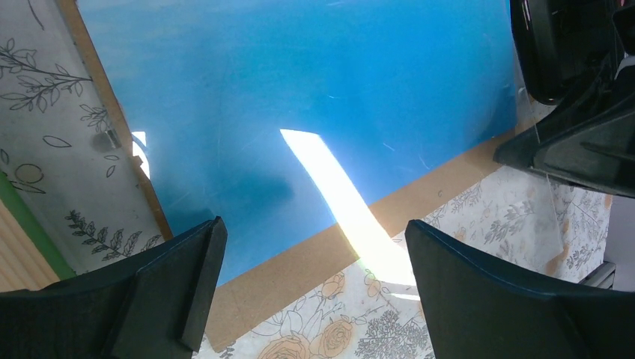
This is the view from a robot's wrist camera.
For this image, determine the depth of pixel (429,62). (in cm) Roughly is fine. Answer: 22 centimeters
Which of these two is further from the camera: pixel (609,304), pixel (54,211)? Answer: pixel (54,211)
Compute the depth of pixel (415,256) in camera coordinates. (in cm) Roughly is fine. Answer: 14 centimeters
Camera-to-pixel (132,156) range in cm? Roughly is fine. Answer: 13 centimeters
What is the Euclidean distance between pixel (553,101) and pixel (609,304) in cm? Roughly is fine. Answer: 34 centimeters
